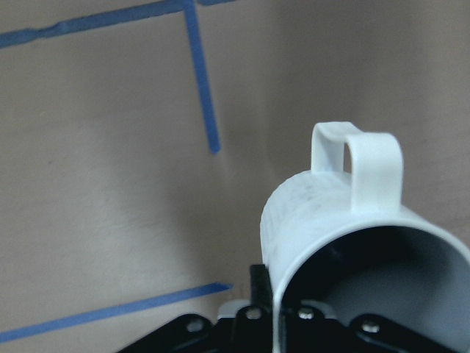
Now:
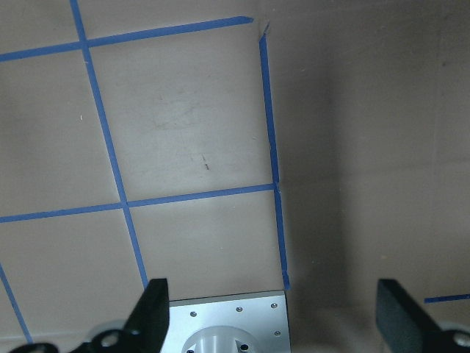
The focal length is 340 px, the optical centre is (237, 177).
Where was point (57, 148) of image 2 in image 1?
out of view
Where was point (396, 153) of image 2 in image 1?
out of view
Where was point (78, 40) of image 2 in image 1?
out of view
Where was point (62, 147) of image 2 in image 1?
out of view
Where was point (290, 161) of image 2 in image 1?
out of view
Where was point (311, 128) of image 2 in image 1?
out of view
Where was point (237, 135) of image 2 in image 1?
out of view
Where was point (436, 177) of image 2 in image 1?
out of view
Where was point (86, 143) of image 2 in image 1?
out of view
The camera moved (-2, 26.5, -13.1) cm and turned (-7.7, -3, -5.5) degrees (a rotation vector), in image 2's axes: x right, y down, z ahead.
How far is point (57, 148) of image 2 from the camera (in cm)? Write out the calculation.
Same point in image 1: out of view, so can't triangulate
Depth ≈ 51.0 cm
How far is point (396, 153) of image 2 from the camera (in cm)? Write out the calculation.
Same point in image 1: out of view, so can't triangulate
Depth ≈ 51.0 cm
